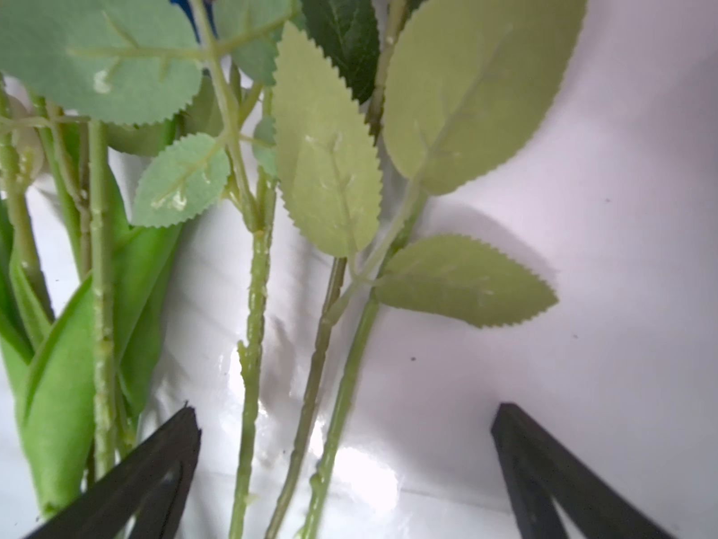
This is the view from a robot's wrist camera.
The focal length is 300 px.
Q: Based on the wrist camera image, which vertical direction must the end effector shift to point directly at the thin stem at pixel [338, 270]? up
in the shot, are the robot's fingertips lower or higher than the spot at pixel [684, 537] higher
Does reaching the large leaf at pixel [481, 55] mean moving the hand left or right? right
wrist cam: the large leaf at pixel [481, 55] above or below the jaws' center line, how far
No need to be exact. up: 10 centimeters
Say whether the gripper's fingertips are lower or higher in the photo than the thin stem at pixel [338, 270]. lower
